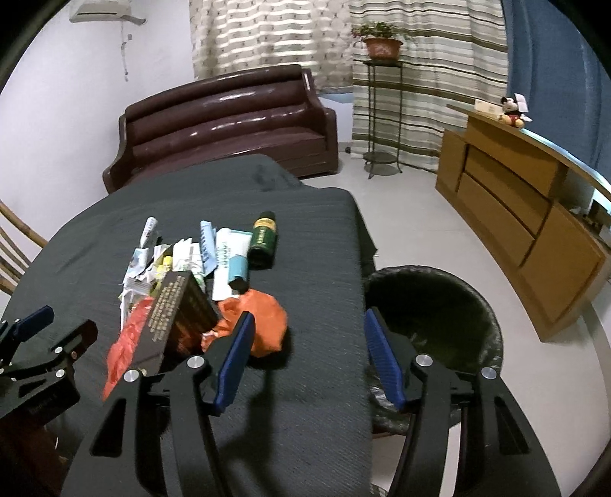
Of the spot at (x=467, y=335) and the spot at (x=379, y=107), the one with the larger depth is the spot at (x=379, y=107).
The picture puts the spot at (x=188, y=163) at a depth of 142.7 centimetres.
Depth-wise, of the spot at (x=249, y=375) and the spot at (x=443, y=201), the nearer is the spot at (x=249, y=375).
distance from the spot at (x=443, y=201) to the spot at (x=368, y=281) is roughly 143.8 centimetres
From where the picture was taken, the spot at (x=368, y=281) is about 33.3 centimetres away.
